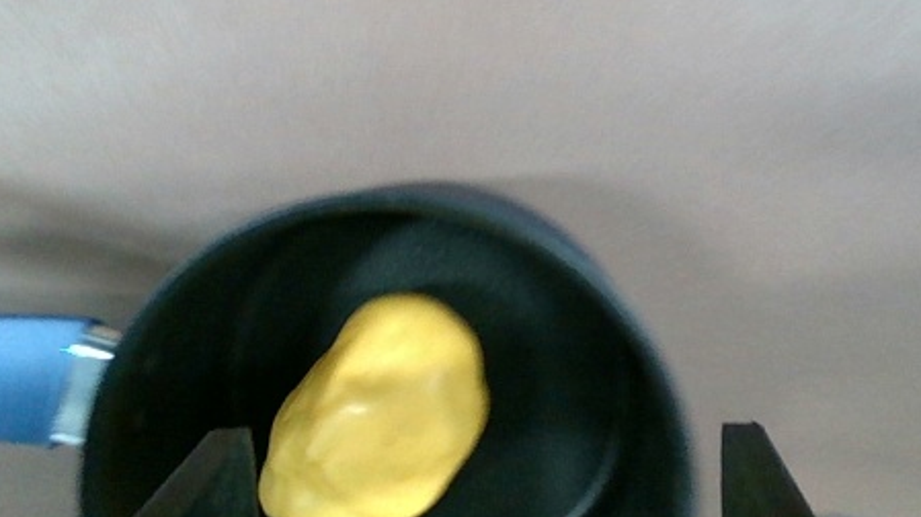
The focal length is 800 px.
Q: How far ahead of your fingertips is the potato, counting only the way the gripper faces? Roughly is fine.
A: 3 inches
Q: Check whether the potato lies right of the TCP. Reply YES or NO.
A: NO
